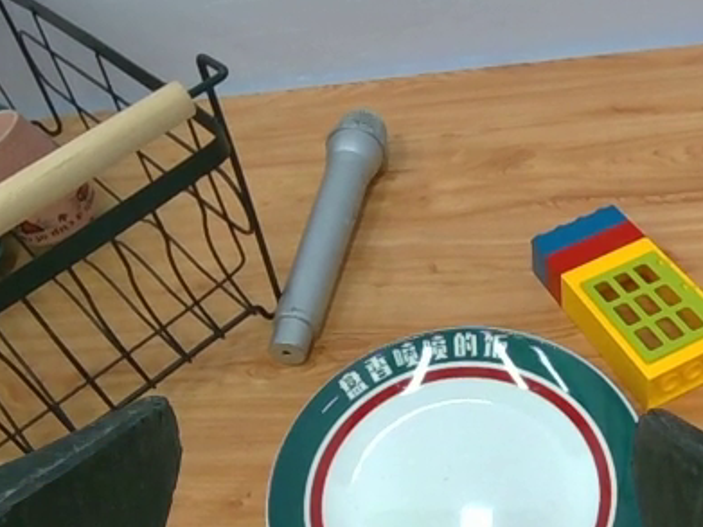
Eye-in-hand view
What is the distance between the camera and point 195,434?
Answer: Around 0.49 m
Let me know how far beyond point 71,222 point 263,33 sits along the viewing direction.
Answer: Around 0.12 m
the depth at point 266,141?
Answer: Around 0.71 m
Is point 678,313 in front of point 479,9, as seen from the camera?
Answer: Yes
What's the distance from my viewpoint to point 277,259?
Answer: Around 0.59 m
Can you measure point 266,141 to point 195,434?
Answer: Around 0.31 m
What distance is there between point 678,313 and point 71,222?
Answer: Around 0.45 m
